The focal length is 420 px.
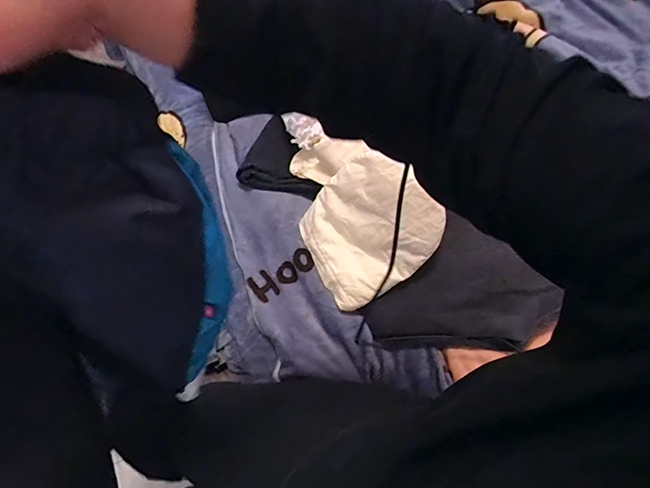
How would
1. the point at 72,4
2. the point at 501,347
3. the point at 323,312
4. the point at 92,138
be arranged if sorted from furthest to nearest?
the point at 323,312 → the point at 501,347 → the point at 92,138 → the point at 72,4

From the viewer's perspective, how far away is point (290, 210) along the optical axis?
75.3cm

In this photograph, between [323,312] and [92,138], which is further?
[323,312]

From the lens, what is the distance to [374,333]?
2.150 ft

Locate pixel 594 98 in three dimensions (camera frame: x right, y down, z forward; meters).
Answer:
(0.153, -0.083, 0.238)

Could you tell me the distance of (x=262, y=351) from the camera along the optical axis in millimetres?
703

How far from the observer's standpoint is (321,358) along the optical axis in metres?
0.66

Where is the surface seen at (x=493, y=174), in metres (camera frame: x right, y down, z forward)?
(0.107, -0.044, 0.267)

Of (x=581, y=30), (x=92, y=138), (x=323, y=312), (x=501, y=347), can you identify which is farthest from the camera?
(x=581, y=30)

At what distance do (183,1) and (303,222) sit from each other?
52.8 cm

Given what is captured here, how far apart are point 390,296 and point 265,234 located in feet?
0.82

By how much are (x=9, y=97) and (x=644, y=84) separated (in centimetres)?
111.2

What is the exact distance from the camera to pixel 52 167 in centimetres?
23.9

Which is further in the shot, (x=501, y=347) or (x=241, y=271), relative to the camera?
(x=241, y=271)

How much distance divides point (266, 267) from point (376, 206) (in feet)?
0.76

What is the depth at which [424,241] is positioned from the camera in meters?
0.61

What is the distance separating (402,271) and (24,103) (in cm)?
51.8

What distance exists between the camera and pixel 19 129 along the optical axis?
22.6 centimetres

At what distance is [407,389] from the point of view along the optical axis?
25.10 inches

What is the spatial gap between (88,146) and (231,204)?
1.844 feet

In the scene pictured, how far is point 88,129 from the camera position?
0.24 metres

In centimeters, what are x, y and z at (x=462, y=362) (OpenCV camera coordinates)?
(20.9, 17.9, 63.4)

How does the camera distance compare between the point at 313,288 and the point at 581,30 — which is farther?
the point at 581,30
